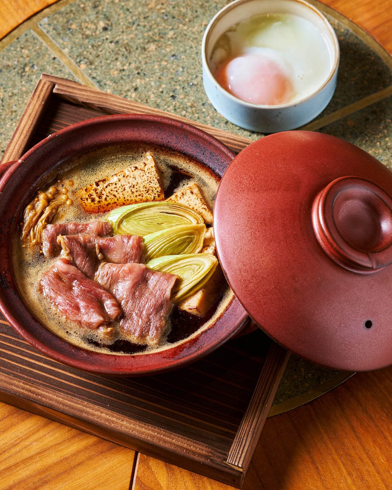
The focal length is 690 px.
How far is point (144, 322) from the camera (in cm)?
44.4
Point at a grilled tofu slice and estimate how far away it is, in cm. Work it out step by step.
Location: (124, 187)
Endpoints: (81, 202), (159, 175)
Apparent span = sqrt((159 - 81)^2 + (202 - 175)^2) = 83 px
Physical span ≈ 5.8 cm
Distance from the camera = focal length * physical span / apparent span = 690 * 5.8 / 83 = 48.2 cm
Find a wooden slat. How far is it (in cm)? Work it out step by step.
Location: (133, 107)
Endpoints: (46, 78), (249, 142)
Apparent span = sqrt((249 - 46)^2 + (142 - 78)^2) = 213 px
Physical span ≈ 16.2 cm
Distance from the camera = focal length * physical span / apparent span = 690 * 16.2 / 213 = 52.5 cm
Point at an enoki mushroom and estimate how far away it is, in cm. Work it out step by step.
Location: (42, 213)
Endpoints: (22, 240), (64, 188)
Apparent span = sqrt((64 - 22)^2 + (240 - 188)^2) = 67 px
Physical span ≈ 4.5 cm
Distance from the camera = focal length * physical span / apparent span = 690 * 4.5 / 67 = 46.3 cm
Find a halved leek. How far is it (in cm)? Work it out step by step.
Location: (151, 217)
Endpoints: (108, 220), (198, 214)
Apparent span = sqrt((198 - 108)^2 + (220 - 214)^2) = 90 px
Physical span ≈ 6.2 cm
Distance from the camera = focal length * physical span / apparent span = 690 * 6.2 / 90 = 47.5 cm
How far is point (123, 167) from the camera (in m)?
0.493
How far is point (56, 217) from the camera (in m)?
0.476
